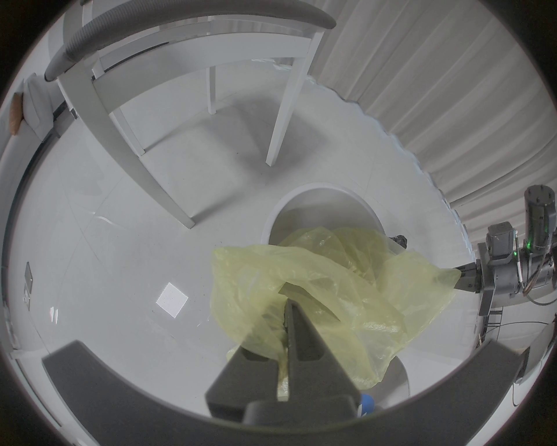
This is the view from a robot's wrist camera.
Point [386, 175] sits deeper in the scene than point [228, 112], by 137 mm.
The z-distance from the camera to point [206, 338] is 317 mm.
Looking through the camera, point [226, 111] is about 545 mm away.
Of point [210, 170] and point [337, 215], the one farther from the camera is point [210, 170].
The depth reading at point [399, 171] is 742 mm.
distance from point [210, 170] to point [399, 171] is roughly 1015 mm
